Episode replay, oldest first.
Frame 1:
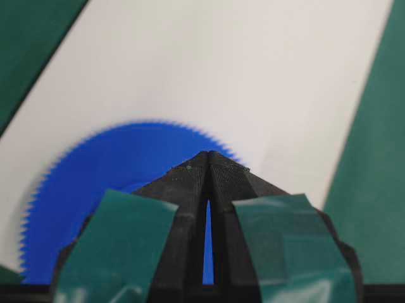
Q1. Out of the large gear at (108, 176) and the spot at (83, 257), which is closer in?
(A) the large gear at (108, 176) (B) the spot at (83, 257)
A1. B

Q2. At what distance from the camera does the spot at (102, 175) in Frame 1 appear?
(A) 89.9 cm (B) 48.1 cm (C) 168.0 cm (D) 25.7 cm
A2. D

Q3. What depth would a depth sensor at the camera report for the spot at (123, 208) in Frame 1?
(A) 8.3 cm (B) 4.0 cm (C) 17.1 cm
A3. A

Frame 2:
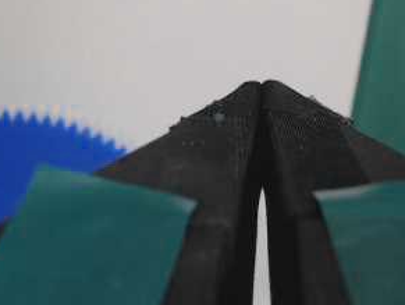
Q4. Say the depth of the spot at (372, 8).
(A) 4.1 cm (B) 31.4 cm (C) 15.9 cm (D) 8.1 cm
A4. B

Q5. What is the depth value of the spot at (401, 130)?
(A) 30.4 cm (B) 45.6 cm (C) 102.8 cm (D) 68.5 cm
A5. A

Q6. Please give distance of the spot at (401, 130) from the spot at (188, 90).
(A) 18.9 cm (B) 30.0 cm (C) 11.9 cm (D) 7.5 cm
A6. D

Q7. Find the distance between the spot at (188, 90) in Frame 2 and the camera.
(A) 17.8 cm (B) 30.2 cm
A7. B

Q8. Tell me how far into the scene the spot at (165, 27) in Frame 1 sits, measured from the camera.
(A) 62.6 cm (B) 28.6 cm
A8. B

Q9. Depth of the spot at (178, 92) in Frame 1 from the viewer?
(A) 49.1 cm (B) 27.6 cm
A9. B

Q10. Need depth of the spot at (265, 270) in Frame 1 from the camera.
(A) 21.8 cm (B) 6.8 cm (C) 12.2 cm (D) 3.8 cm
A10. B

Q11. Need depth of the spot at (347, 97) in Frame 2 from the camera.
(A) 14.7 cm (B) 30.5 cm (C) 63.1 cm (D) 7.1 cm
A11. B

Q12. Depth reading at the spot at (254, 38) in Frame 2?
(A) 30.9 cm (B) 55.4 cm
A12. A

